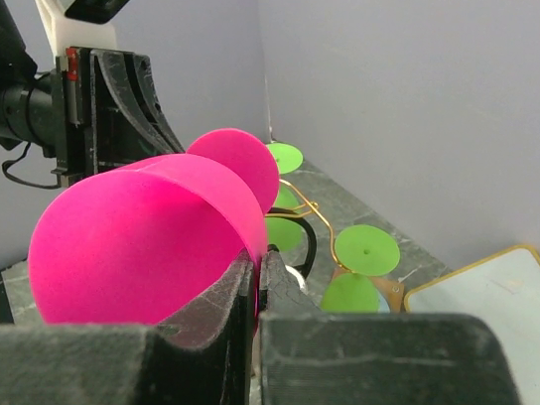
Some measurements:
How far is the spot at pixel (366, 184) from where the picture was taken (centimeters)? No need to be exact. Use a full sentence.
Looking through the camera, the spot at pixel (366, 184) is about 83 cm away.
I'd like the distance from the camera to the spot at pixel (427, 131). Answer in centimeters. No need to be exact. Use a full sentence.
The spot at pixel (427, 131) is at a depth of 64 cm.
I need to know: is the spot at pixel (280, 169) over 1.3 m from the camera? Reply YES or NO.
NO
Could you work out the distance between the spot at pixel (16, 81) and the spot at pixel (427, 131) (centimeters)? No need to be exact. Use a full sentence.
As the crow flies, the spot at pixel (16, 81) to the spot at pixel (427, 131) is 57 cm.
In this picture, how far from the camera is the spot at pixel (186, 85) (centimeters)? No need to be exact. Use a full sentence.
The z-distance from the camera to the spot at pixel (186, 85) is 84 cm.
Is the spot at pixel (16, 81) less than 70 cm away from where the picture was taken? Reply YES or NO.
YES
